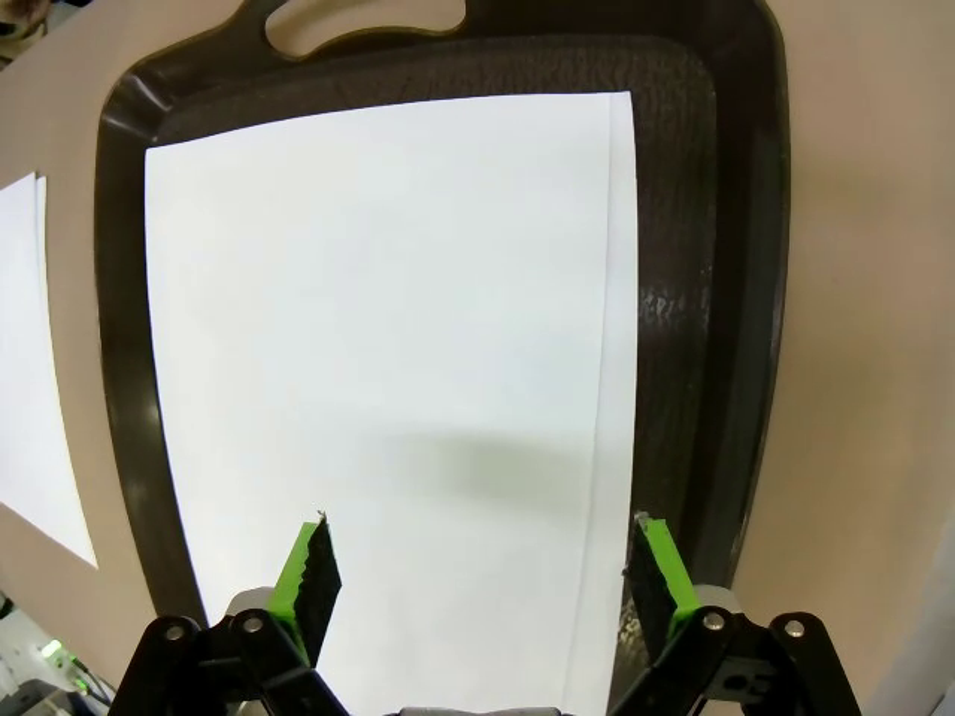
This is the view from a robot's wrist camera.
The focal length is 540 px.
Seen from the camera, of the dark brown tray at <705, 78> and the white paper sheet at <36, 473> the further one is the white paper sheet.
